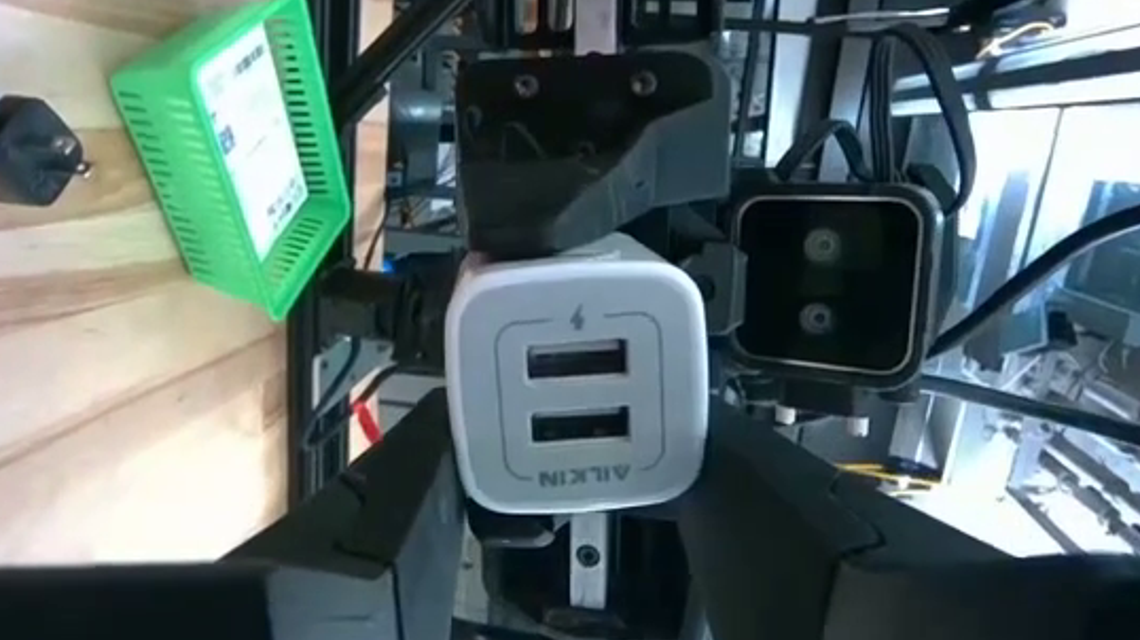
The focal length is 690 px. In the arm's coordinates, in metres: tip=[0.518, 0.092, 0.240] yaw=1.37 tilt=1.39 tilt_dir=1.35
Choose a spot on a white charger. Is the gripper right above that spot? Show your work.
White charger: at (577, 401)
Spot straight below the gripper: left of the image
Gap right in the image ≈ -0.020 m (measured in the arm's xy plane; from this camera angle, the point appears right of the landing spot)
Gap up in the image ≈ 0.015 m
Image right, in the arm's axes = (cos(yaw), sin(yaw)) = (cos(1.37), sin(1.37)) = (0.199, 0.980)
Image up, in the arm's axes = (-sin(yaw), cos(yaw)) = (-0.980, 0.199)
Move = gap right · image right + gap up · image up = -0.020 · (0.199, 0.980) + 0.015 · (-0.980, 0.199) = (-0.019, -0.017) m
Goal = tip + move = (0.518, 0.092) + (-0.019, -0.017) = (0.499, 0.075) m
Distance to move = √((-0.019)² + (-0.017)²) = 0.025 m
Lined up (within 0.02 m)? 0.025 ≥ 0.02, so no
